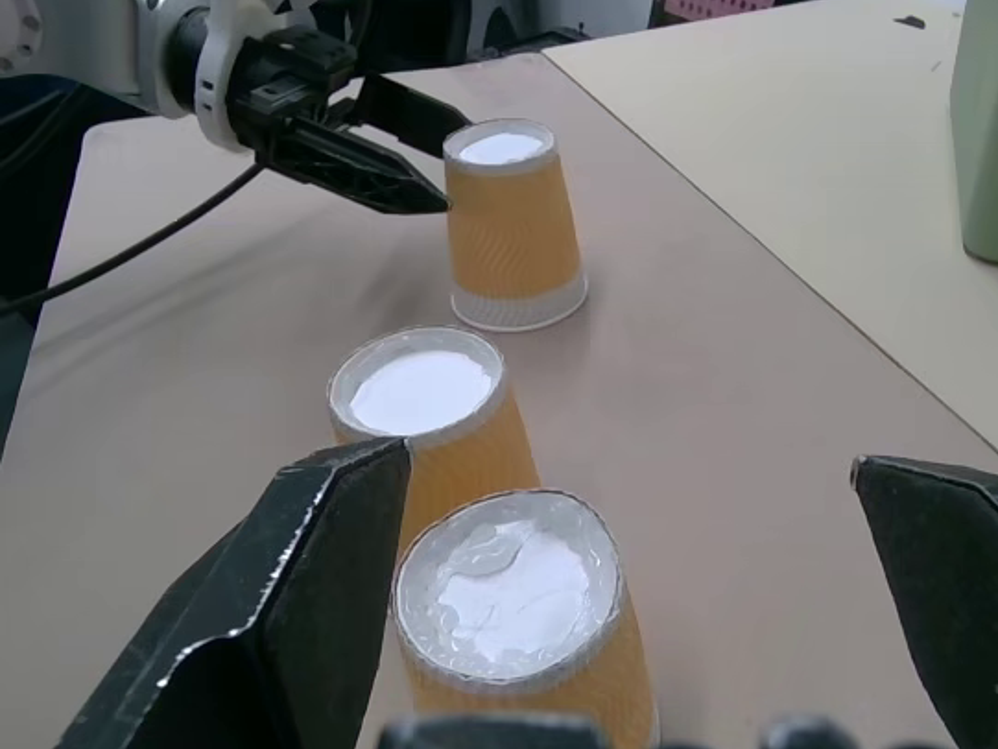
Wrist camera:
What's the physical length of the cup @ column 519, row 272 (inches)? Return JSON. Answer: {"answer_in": 3.8}
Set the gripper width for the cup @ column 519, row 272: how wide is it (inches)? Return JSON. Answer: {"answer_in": 2.3}
